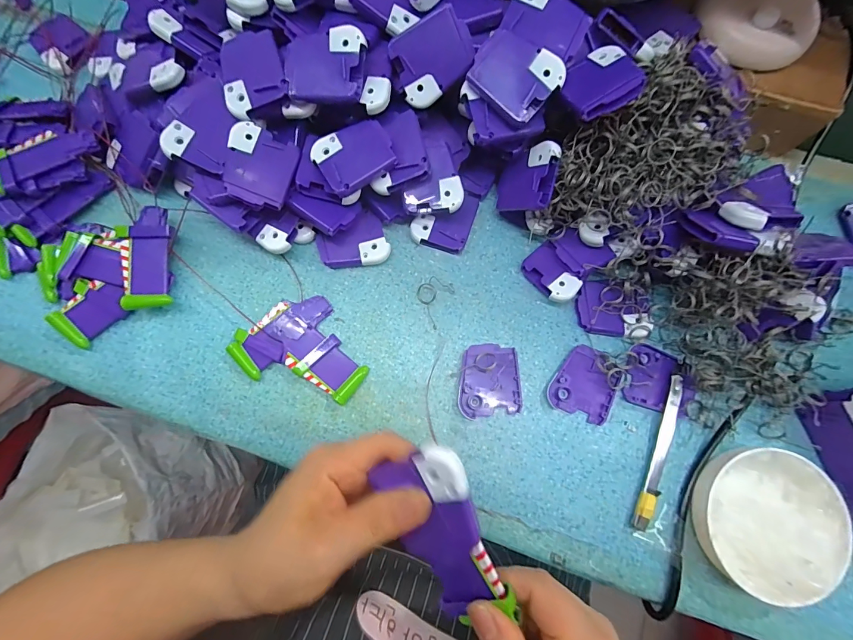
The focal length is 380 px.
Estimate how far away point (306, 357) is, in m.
0.32
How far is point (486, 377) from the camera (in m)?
0.32
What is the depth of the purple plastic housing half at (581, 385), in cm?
32.3
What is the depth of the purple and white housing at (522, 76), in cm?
28.0
